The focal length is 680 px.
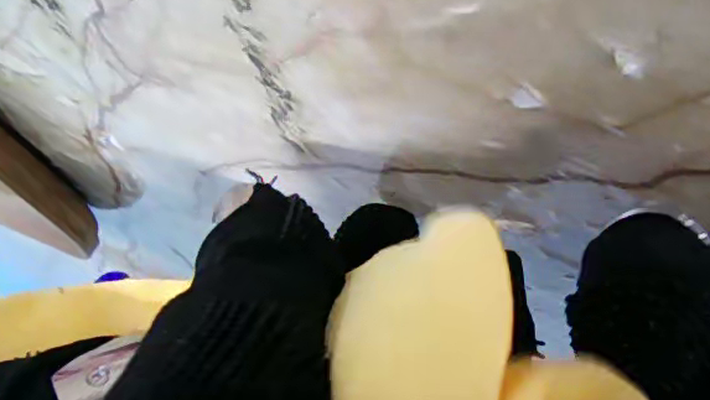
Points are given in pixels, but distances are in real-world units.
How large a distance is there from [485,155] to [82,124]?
13.6 cm

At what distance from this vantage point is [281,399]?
0.074 meters

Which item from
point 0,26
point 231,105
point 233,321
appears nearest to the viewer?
point 233,321

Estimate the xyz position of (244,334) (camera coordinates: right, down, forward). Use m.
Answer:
(-0.012, 0.015, 0.078)

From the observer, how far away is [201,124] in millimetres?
154

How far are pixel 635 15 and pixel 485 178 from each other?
0.145 ft

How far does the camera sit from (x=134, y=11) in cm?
12.9

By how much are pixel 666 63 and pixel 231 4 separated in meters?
0.067

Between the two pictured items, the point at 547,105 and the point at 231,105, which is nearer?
the point at 547,105

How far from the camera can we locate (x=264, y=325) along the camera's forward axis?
0.262 ft

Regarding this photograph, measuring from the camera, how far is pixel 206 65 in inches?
5.15

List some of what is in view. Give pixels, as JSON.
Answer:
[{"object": "yellow cloth", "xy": [433, 382]}]

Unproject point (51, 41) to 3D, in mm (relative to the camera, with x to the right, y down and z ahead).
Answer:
(-65, -34, 163)

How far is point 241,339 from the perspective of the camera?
7.8 cm

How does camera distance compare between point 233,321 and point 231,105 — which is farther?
point 231,105

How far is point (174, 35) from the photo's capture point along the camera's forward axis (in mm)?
128

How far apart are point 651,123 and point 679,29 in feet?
0.048

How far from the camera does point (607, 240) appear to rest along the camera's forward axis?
0.293 feet
